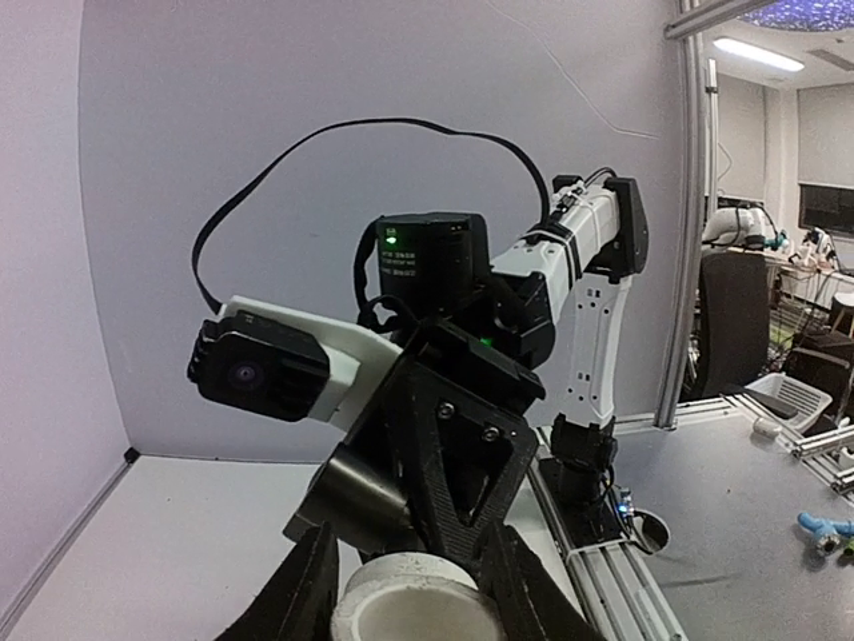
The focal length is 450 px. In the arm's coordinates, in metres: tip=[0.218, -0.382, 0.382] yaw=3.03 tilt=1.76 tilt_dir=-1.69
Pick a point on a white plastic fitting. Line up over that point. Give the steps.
White plastic fitting: pixel (407, 590)
Where the gripper would land: (417, 549)
Error right in the picture: about -0.002 m
Error up in the picture: about -0.016 m
Picture right, in the arm's axes = (cos(yaw), sin(yaw)) = (cos(3.03), sin(3.03)) = (-0.994, 0.111)
Picture up, in the arm's axes = (-sin(yaw), cos(yaw)) = (-0.111, -0.994)
Move = error right * picture right + error up * picture up = -0.002 * (-0.994, 0.111) + (-0.016) * (-0.111, -0.994) = (0.004, 0.016) m
Goal = tip + move = (0.218, -0.382) + (0.004, 0.016) = (0.222, -0.366) m
Distance to move = sqrt(0.004^2 + 0.016^2) = 0.016 m
Lined up already (within 0.02 m)? 0.016 < 0.02, so yes
